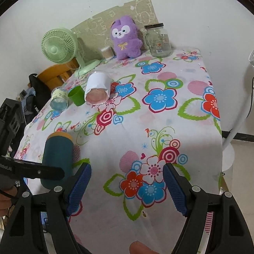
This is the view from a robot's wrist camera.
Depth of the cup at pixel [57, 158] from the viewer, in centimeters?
18.8 cm, roughly.
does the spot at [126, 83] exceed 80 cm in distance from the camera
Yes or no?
no
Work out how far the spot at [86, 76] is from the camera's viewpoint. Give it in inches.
It's 21.2 in away.
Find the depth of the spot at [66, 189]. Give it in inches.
Approximately 2.7 in.
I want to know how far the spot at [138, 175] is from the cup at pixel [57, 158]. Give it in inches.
5.8 in or so.
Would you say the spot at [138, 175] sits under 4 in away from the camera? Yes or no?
no
